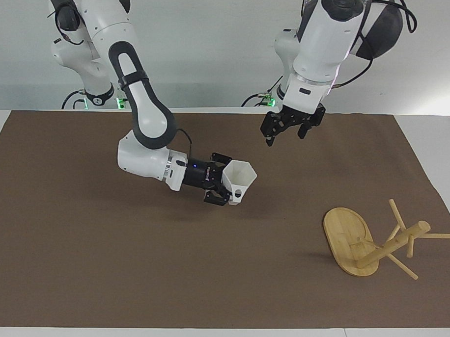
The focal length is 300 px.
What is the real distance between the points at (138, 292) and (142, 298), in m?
0.021
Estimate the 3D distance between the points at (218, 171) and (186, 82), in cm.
122.3
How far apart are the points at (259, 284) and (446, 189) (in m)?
0.772
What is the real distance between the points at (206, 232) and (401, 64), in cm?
173.7
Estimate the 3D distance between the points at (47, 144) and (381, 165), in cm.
123.6
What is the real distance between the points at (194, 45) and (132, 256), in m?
1.252
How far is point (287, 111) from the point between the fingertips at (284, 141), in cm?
12.0
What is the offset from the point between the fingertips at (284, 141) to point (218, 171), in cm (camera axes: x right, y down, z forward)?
-16.4, 7.7, 4.3
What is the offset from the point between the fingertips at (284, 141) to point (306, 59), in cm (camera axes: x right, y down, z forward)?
-2.4, -12.9, -21.3
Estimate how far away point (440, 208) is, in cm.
100.4
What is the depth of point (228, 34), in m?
1.635
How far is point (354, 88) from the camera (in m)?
1.961
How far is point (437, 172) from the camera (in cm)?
109.5
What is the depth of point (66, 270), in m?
0.860
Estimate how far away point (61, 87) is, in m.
1.879
